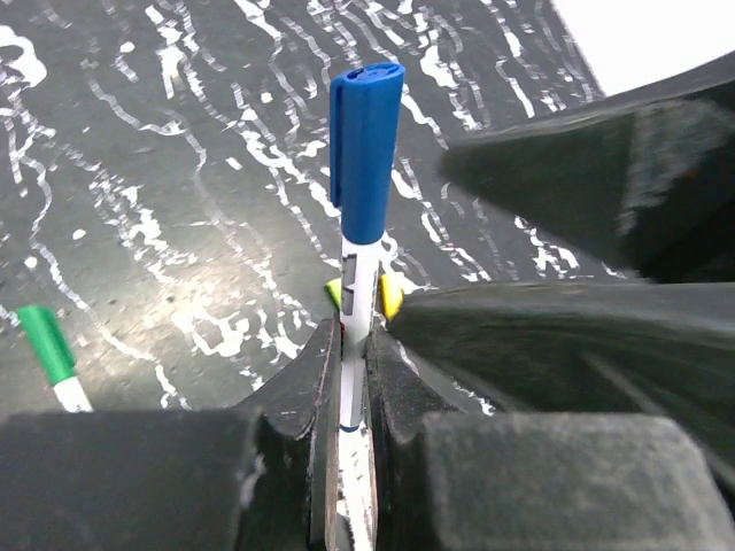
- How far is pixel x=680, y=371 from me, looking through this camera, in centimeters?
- about 7.6 centimetres
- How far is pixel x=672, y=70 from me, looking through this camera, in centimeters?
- about 51.5 centimetres
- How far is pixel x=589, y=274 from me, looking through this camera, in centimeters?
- about 44.9 centimetres
